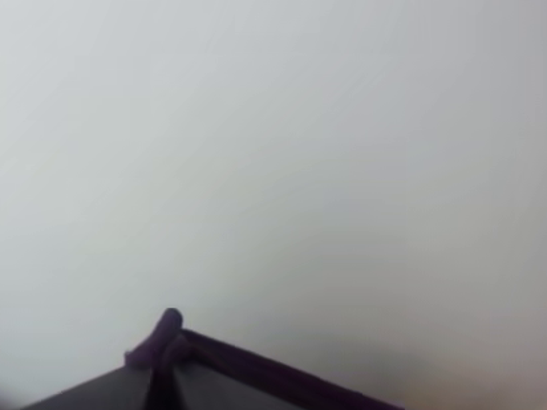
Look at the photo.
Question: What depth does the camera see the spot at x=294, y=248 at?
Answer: 0.553m

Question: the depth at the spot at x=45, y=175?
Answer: 0.432m

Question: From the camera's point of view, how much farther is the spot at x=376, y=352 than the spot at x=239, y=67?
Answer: 0.226m

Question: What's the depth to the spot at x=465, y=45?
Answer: 0.510m

